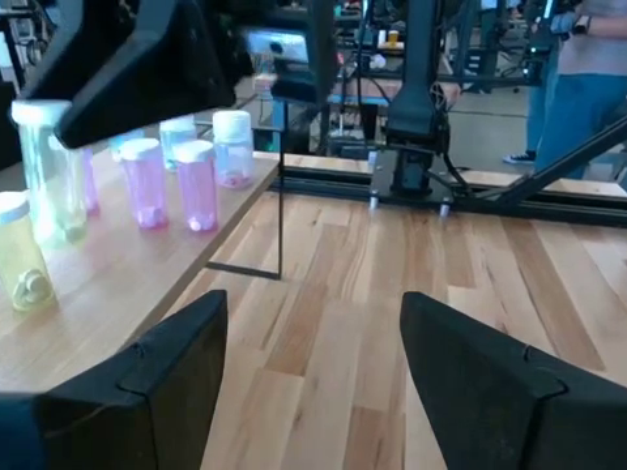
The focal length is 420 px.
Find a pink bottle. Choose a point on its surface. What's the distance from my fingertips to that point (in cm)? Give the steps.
Where the fingertips would meet: at (322, 312), depth ≈ 11.0 cm
Pink bottle: at (192, 152), depth ≈ 27.2 cm
Ahead = object depth - fingertip depth = 27.2 - 11.0 = 16.2 cm
Right of the fingertips ≈ -6.8 cm
Down from the fingertips ≈ -7.5 cm
Total distance = √(ahead² + right² + down²) = √(16.2² + (-6.8)² + (-7.5)²) = 19.1 cm
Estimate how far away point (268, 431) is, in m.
0.33
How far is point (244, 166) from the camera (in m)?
0.39
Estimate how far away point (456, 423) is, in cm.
8.1
